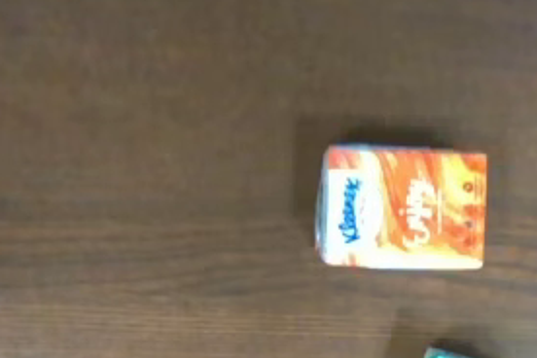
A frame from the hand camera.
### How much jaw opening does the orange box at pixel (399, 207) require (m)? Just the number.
0.054

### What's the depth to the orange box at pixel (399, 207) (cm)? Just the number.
28.9

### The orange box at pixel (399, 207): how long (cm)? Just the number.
7.7

